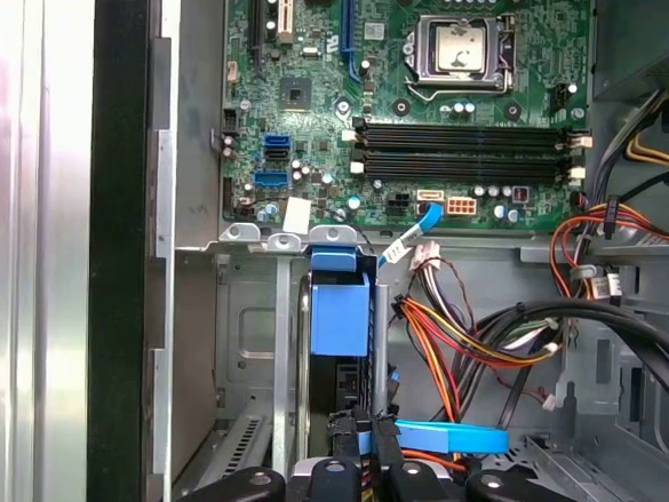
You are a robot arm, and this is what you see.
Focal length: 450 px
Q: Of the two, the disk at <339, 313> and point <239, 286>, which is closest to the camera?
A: disk at <339, 313>
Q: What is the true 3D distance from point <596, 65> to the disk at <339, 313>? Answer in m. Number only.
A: 0.276
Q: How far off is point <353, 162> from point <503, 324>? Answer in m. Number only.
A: 0.132
